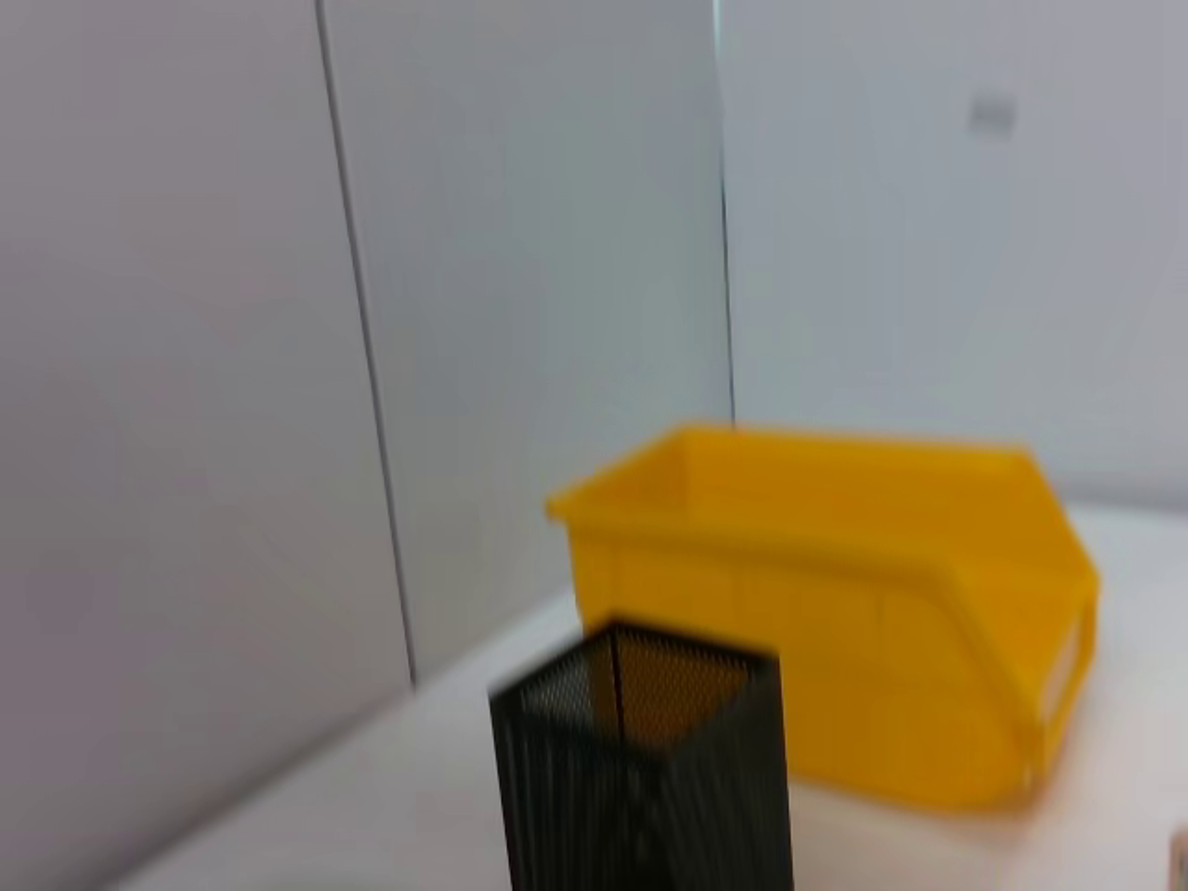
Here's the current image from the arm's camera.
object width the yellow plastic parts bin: 23.4 centimetres
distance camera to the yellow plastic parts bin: 43.2 centimetres
